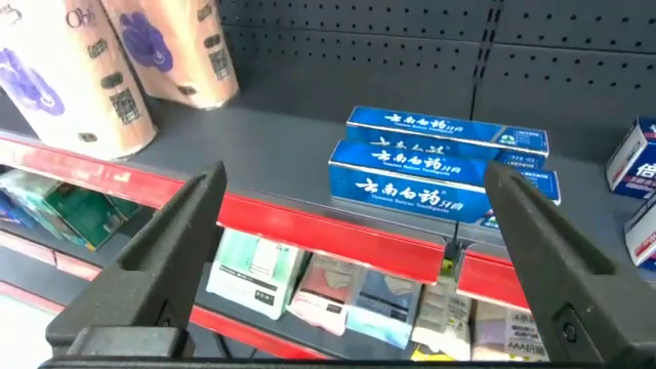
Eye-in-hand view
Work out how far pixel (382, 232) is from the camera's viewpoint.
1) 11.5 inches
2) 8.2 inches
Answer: 1)
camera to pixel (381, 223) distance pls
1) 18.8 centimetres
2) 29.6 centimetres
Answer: 2)
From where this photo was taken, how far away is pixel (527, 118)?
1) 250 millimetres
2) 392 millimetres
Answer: 2)
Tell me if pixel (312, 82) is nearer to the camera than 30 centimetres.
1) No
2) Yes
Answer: 1)
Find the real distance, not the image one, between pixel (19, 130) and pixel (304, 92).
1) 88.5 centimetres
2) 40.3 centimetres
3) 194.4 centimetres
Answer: 2)
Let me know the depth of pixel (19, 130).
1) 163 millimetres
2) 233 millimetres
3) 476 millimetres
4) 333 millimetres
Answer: 3)
